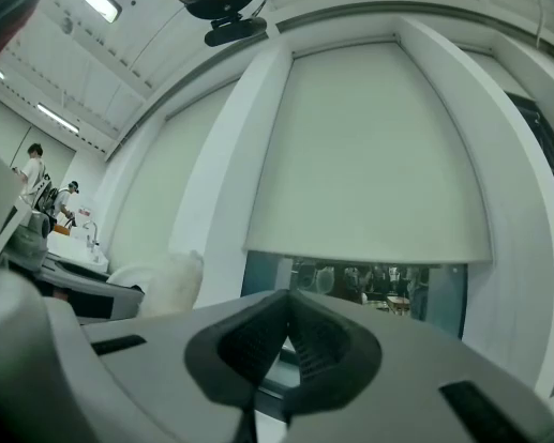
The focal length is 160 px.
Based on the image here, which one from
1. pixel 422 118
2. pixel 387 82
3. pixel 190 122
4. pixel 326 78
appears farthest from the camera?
pixel 190 122

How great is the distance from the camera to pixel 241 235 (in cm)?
56.4

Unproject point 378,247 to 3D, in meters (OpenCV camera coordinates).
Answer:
(0.263, 0.072, 0.373)

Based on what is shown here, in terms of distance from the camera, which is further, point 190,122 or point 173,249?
point 190,122

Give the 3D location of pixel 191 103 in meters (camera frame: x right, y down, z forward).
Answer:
(-0.983, -1.293, 1.442)

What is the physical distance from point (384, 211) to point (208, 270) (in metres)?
0.520

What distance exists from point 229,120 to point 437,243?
2.715 feet

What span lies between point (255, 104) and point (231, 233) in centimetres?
53.1

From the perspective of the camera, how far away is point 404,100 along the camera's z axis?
437 mm

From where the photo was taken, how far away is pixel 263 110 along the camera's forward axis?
623 mm

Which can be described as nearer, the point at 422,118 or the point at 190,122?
the point at 422,118

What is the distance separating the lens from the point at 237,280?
1.822ft

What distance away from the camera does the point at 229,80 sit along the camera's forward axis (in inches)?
46.25

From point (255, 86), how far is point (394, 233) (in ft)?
2.728

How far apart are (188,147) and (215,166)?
789 millimetres

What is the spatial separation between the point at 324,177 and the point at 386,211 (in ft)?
0.726

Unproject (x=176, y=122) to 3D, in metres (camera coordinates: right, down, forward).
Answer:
(-1.131, -1.064, 1.459)

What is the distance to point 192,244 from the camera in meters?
0.464

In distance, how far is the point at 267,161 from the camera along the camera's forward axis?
25.17 inches

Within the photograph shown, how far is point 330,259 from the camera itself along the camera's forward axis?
1.405ft

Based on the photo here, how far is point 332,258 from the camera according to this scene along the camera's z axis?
1.386ft

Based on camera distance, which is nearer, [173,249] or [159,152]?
[173,249]

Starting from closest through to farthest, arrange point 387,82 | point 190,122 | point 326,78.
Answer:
point 387,82 < point 326,78 < point 190,122
